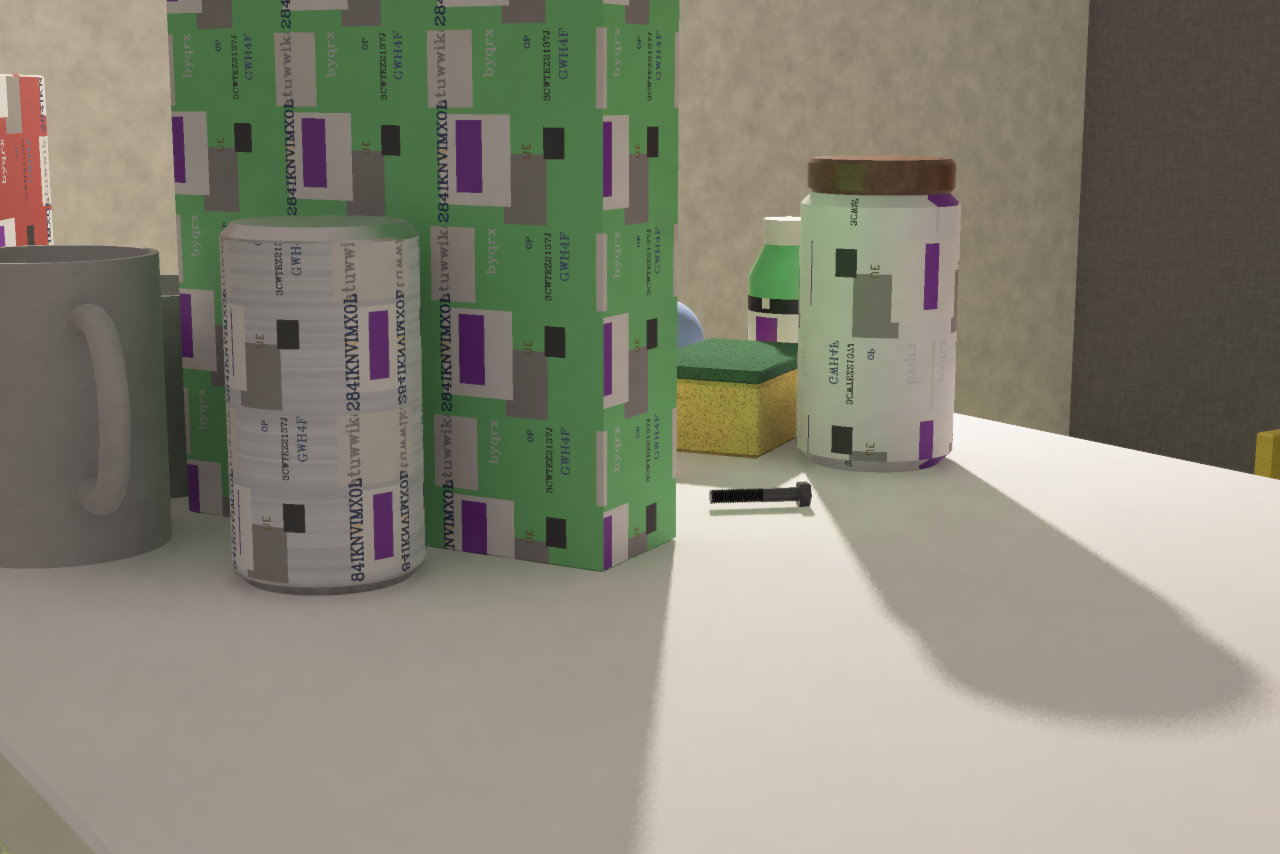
The direct distance between the mug located at (62, 406) and the point at (551, 235) works out to 18.0 centimeters.
Looking at the bolt located at (765, 495) and the mug located at (62, 406), the one further back is the bolt.
The distance from the camera to the point at (154, 5) minus the distance to the jar located at (878, 312) comes out to 286.9 centimeters.
